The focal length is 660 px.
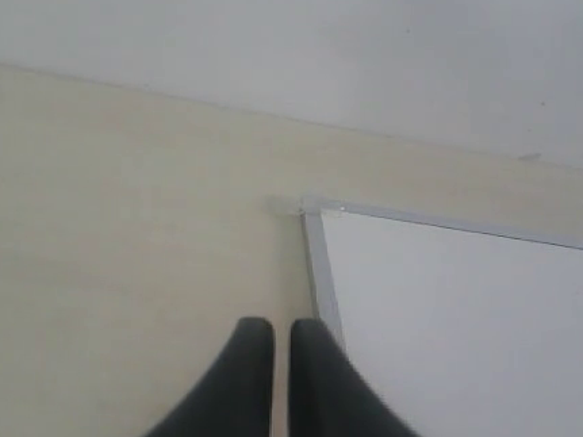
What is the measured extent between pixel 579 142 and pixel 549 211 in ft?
0.432

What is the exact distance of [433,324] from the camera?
0.453m

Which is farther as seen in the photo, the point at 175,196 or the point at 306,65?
the point at 306,65

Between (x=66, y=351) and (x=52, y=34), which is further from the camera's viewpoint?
(x=52, y=34)

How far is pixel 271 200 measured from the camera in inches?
21.59

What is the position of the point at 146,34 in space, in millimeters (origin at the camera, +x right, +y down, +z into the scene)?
(-141, -179, 648)

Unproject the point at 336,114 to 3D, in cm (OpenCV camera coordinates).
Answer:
(4.7, -11.0, 70.2)

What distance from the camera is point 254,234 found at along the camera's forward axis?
19.72 inches

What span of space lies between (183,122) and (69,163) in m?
0.138

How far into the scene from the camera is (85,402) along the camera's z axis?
0.340m

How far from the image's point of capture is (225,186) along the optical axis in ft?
1.819

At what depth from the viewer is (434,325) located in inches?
17.78

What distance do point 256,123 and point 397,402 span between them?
364 millimetres

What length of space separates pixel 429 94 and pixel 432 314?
0.304 meters

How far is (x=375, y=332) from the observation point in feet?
1.419

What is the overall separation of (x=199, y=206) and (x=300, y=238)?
83 mm

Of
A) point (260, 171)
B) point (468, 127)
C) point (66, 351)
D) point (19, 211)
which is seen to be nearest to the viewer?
point (66, 351)

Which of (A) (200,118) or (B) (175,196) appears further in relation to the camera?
(A) (200,118)

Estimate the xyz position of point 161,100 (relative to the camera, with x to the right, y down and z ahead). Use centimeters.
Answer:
(-13.1, -11.9, 67.0)

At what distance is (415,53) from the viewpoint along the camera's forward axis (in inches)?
26.10

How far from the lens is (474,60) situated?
26.30 inches

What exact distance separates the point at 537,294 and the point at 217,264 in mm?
245

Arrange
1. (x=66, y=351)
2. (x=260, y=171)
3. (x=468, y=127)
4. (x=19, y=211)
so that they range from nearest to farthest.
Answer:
(x=66, y=351)
(x=19, y=211)
(x=260, y=171)
(x=468, y=127)
